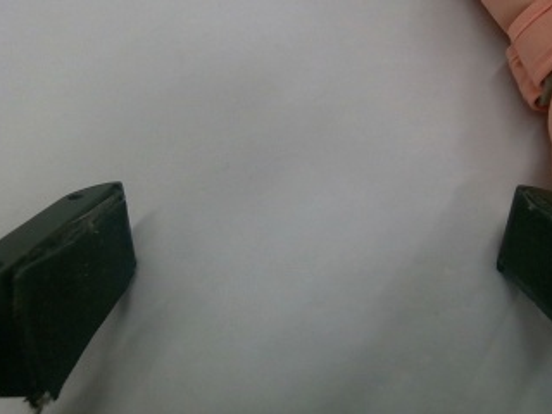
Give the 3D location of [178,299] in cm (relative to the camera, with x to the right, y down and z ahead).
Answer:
(-2.4, 2.3, 9.4)

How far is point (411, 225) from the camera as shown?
0.10 metres

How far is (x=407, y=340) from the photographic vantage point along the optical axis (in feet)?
0.29

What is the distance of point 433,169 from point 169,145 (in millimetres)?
77

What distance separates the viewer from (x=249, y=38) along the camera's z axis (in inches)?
4.97

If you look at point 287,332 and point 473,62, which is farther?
point 473,62

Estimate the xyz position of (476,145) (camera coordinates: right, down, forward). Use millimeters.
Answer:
(60, -18, 110)

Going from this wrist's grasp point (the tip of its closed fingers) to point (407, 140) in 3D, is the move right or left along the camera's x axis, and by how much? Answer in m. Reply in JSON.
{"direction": "right", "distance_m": 0.025}

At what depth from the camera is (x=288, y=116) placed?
0.11 metres

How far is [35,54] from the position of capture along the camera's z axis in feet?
0.41

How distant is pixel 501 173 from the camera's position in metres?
0.11

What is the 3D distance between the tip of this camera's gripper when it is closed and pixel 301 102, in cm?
3.5

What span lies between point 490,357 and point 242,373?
0.195ft

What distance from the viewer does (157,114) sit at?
115 mm

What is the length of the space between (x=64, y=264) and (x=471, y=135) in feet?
0.36

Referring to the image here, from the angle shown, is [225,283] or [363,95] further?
[363,95]

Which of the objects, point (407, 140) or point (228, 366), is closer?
point (228, 366)

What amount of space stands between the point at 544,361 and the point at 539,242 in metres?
0.04

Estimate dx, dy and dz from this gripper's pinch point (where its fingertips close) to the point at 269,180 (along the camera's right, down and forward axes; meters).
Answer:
(-0.016, -0.010, -0.005)

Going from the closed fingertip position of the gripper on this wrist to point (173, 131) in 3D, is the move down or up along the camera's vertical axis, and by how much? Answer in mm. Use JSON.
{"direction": "up", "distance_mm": 24}

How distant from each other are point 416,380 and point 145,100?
0.355ft

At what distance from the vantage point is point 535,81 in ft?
0.31

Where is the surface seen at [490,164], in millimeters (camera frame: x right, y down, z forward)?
(63, -12, 107)

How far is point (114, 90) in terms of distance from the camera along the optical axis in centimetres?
11.9
